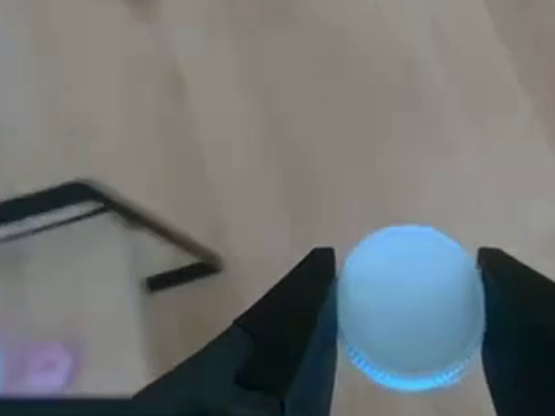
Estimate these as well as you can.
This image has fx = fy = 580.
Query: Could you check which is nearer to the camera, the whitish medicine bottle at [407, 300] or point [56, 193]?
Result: the whitish medicine bottle at [407, 300]
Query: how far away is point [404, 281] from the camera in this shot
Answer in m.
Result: roughly 0.10 m
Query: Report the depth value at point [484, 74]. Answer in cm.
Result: roughly 40 cm
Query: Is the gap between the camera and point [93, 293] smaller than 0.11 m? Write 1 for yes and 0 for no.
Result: 0
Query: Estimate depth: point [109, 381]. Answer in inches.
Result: roughly 10 in
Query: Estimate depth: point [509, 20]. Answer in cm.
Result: roughly 41 cm
